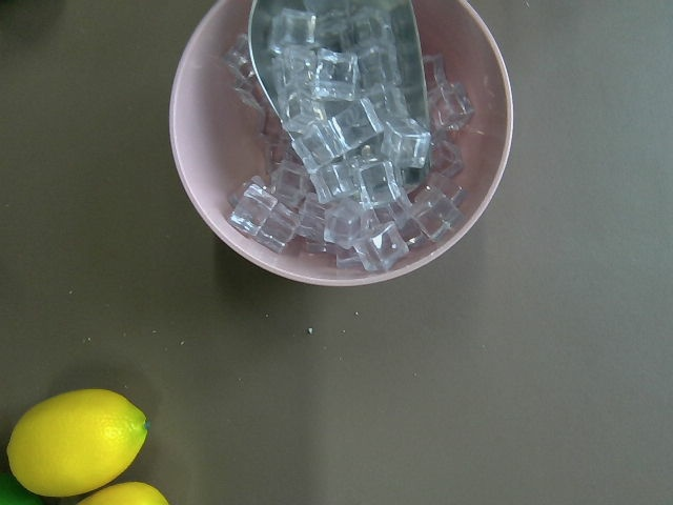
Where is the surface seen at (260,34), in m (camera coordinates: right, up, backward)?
(-0.047, 0.130, -0.292)

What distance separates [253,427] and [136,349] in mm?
109

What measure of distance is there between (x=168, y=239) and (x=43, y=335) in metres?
0.12

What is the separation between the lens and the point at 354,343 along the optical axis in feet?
1.20

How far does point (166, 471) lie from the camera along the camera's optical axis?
0.36 m

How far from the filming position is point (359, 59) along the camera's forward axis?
289mm

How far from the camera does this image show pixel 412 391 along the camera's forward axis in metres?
0.36

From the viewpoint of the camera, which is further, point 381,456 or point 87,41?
point 87,41

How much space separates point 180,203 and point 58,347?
0.15 m

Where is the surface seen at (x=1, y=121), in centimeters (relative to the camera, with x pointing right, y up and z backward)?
(-27.5, 10.6, -39.6)

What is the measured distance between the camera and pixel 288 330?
37.0 centimetres

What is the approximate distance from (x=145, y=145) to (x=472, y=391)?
316 millimetres

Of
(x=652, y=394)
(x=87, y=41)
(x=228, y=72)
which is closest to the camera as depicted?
(x=228, y=72)

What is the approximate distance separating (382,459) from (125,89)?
351 millimetres

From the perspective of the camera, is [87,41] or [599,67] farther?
[87,41]

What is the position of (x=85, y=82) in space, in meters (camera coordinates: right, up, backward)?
(-0.205, 0.137, -0.395)

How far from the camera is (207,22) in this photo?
29.1cm

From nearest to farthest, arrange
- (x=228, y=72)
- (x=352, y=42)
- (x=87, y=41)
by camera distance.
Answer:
(x=352, y=42), (x=228, y=72), (x=87, y=41)

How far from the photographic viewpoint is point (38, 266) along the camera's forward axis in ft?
1.26

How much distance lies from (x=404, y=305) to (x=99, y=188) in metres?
0.26

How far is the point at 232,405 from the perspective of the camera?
1.204 feet

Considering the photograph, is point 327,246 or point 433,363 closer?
point 327,246

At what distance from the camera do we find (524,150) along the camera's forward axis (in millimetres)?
371
